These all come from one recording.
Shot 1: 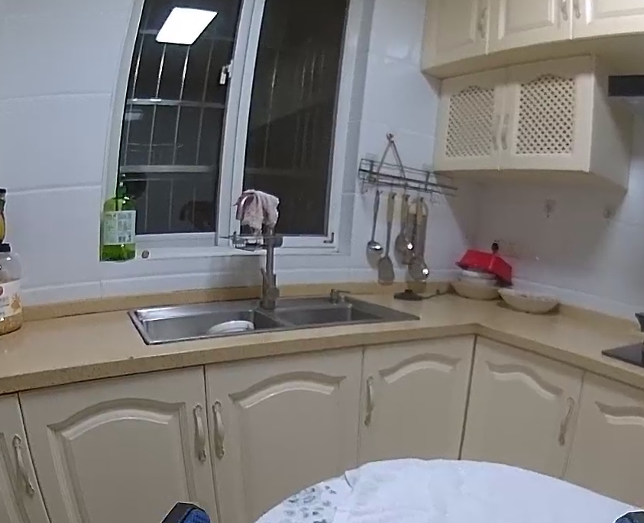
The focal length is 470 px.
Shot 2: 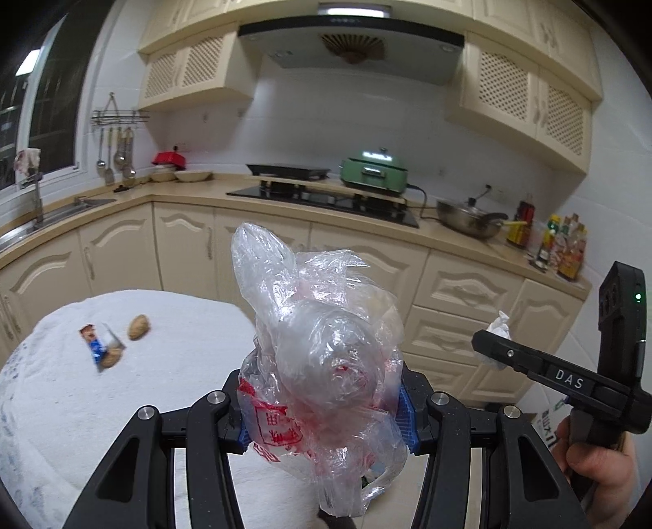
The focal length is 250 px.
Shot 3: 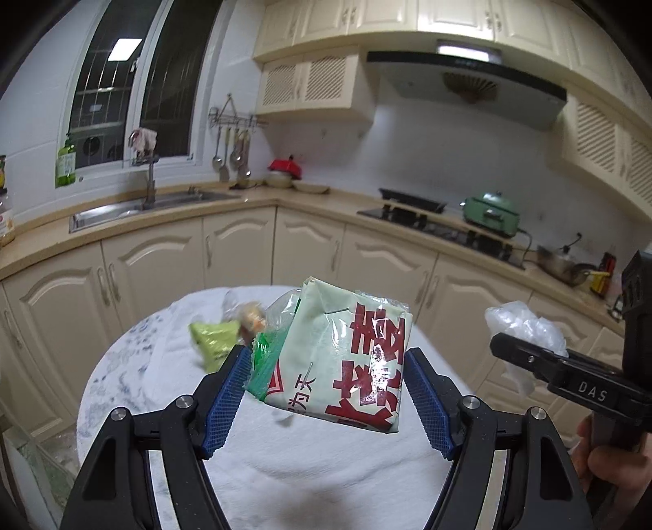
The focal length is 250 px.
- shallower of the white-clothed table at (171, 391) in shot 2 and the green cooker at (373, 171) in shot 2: the white-clothed table
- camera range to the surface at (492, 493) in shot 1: 48 cm
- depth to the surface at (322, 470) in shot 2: 8 cm
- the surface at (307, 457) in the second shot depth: 8 cm
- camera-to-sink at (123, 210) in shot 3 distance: 82 cm
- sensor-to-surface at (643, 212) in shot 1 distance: 159 cm
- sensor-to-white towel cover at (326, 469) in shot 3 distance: 21 cm
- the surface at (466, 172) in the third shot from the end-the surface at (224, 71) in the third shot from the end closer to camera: the surface at (224, 71) in the third shot from the end
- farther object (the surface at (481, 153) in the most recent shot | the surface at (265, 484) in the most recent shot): the surface at (481, 153) in the most recent shot
